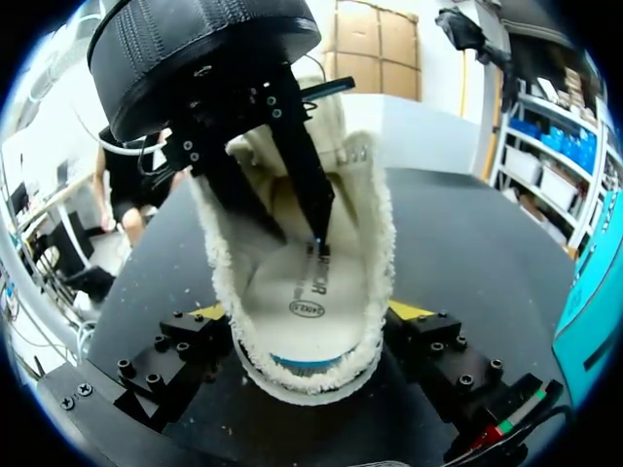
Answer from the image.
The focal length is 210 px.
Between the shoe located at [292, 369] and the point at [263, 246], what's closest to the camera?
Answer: the shoe located at [292, 369]
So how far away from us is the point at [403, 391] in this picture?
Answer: about 0.077 metres
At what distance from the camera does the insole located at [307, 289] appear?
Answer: about 0.108 metres
